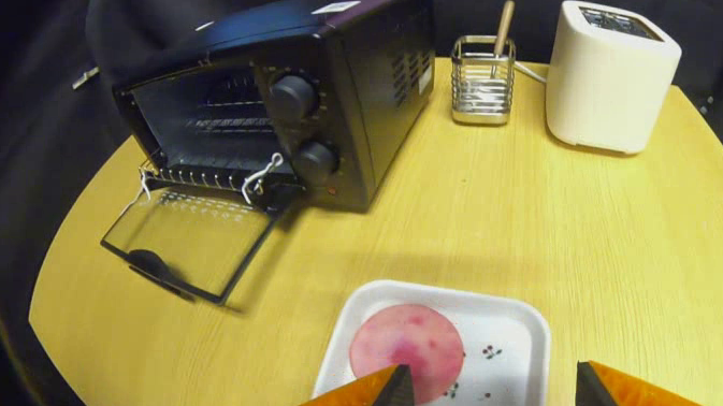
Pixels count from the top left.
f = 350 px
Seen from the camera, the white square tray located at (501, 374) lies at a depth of 20.0 cm.
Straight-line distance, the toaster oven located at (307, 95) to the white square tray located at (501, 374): 26.4 cm.
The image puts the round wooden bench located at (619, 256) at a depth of 24.0 cm.
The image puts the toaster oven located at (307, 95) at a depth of 24.9 cm.
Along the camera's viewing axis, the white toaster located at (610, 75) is 26.7 cm out.
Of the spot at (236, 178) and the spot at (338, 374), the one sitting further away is the spot at (236, 178).
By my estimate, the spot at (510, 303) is 22.4 cm from the camera.
